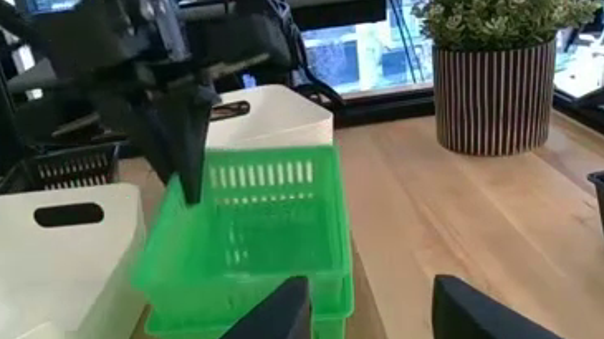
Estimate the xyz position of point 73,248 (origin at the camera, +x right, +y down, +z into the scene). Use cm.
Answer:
(-18.2, 6.4, 43.2)

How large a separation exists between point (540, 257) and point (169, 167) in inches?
11.03

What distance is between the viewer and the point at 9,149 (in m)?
0.65

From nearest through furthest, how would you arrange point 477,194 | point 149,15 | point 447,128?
point 149,15, point 477,194, point 447,128

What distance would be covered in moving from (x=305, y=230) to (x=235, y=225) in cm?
5.4

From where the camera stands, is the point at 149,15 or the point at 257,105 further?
the point at 257,105

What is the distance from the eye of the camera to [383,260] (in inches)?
16.59

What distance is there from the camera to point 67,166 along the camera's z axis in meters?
0.66

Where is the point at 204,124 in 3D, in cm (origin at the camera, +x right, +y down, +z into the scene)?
(-6.6, -3.0, 37.5)

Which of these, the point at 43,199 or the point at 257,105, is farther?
the point at 257,105

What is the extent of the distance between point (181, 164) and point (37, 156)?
1.250 feet

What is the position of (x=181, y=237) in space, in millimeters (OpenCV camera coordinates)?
(-77, 44, 344)

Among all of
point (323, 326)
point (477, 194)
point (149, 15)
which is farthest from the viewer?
point (477, 194)

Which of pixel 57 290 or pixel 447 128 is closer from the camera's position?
pixel 57 290

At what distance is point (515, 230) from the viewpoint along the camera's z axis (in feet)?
1.44

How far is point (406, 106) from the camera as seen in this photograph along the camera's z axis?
75.2cm

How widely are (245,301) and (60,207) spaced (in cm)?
22.8

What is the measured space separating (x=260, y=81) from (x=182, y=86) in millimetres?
381

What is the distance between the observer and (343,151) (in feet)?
2.16

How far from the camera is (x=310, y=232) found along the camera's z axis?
418mm

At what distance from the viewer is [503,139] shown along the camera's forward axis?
582 millimetres

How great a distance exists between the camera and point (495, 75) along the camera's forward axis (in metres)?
0.56

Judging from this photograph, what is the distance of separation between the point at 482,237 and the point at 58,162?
0.50 meters
